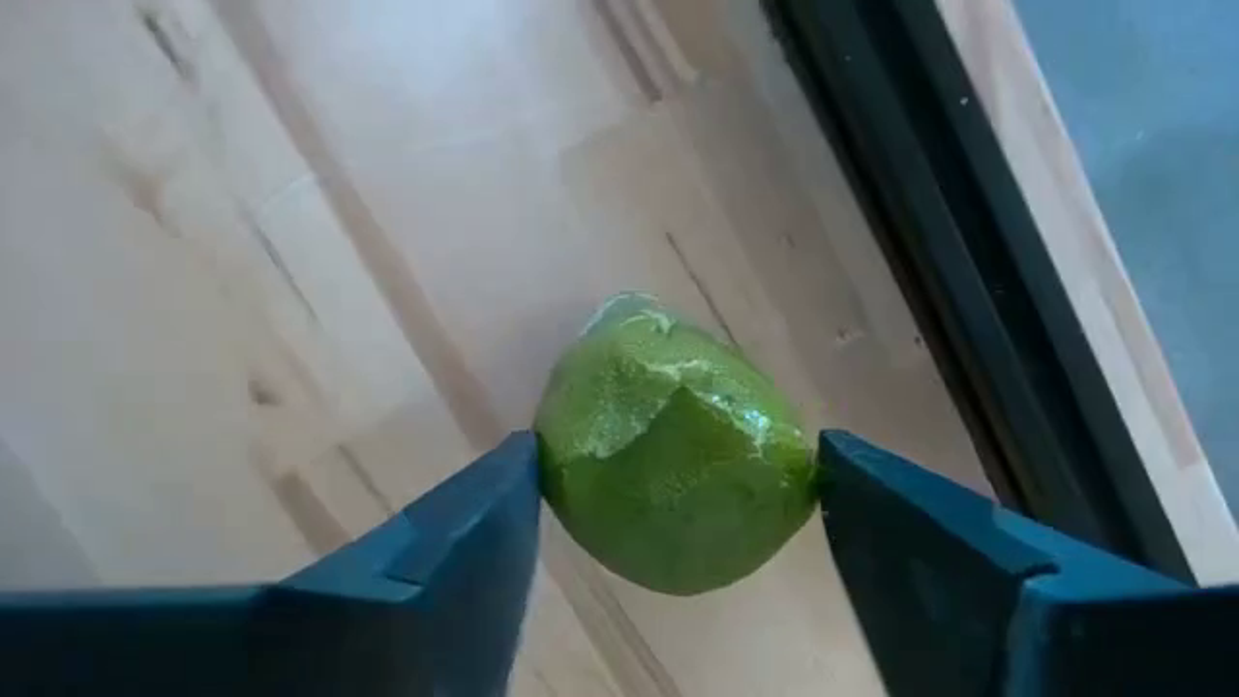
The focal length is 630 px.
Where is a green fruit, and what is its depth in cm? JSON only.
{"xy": [672, 455], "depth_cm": 9.4}
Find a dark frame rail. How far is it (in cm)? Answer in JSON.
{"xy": [968, 254], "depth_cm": 11.2}
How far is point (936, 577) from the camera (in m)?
0.072
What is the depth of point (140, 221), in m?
0.126
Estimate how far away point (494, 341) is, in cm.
13.1
